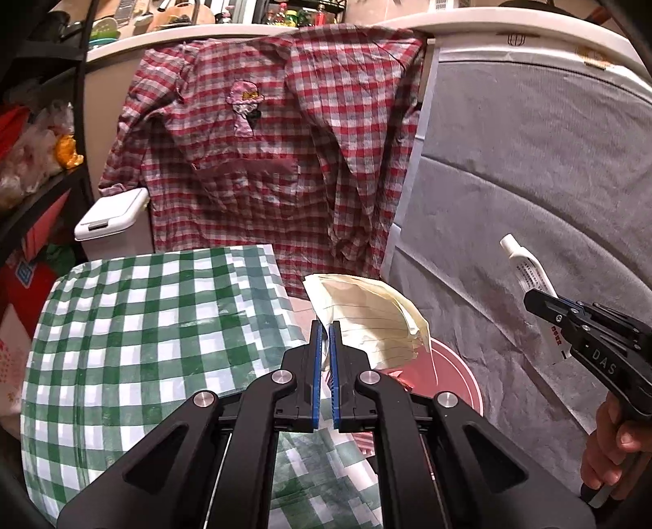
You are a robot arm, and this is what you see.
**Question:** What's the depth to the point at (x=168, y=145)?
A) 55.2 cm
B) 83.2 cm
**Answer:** A) 55.2 cm

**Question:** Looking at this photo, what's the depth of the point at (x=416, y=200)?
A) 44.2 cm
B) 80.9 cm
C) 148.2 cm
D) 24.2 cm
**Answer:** A) 44.2 cm

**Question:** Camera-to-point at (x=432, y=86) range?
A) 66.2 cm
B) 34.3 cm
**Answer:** B) 34.3 cm

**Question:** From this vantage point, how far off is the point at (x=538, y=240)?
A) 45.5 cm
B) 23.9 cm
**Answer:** B) 23.9 cm

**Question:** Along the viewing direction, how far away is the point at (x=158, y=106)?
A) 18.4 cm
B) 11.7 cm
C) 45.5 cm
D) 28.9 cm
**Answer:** C) 45.5 cm

